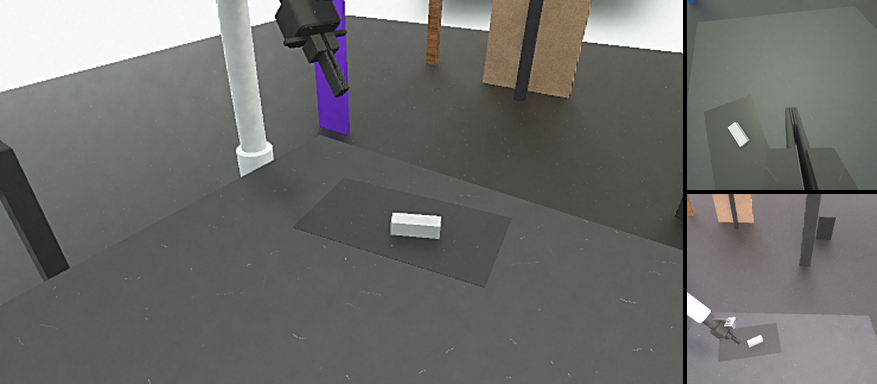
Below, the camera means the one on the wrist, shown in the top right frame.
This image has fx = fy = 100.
measured depth of pixel 846,60 (mm) = 553
z offset pixel 740,94 from the block seen at 738,134 (mm) = 91
distance camera to pixel 691,25 (mm) = 1651
pixel 691,25 distance from the block seen at 738,134 (mm) = 2336
pixel 715,138 depth (from camera) (mm) = 376
